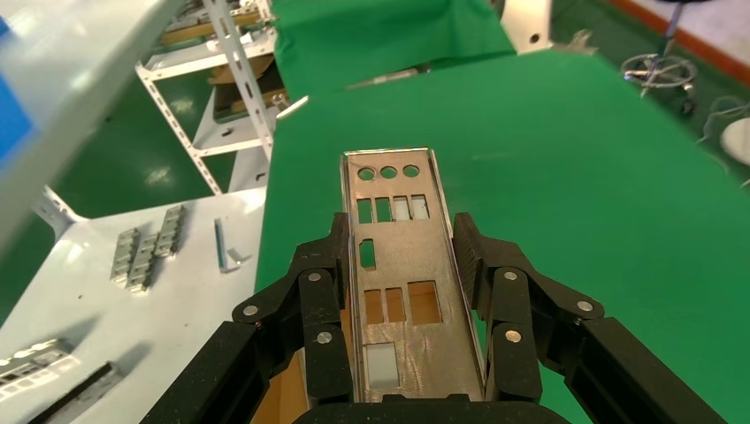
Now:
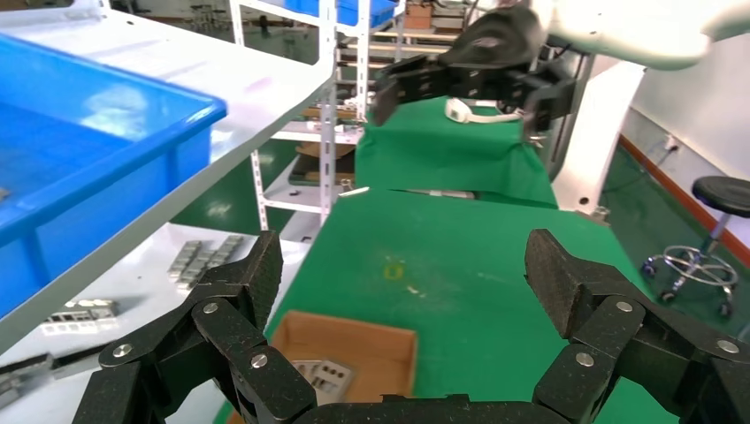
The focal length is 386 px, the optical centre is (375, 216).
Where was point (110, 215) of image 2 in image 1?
out of view
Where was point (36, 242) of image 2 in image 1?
out of view
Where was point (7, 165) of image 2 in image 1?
out of view
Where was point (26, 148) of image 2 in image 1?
out of view
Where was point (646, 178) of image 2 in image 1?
out of view
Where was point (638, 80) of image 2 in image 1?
out of view
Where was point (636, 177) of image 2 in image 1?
out of view
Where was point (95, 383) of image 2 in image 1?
on the gripper
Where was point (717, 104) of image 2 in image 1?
out of view
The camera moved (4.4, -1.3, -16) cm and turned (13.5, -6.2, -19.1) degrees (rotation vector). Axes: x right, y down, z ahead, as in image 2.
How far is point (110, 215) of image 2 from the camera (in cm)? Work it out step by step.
Same point in image 1: out of view, so can't triangulate
Depth by eye ≈ 26.9 cm
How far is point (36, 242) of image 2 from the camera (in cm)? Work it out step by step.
Same point in image 1: out of view, so can't triangulate
Depth by eye ≈ 21.5 cm
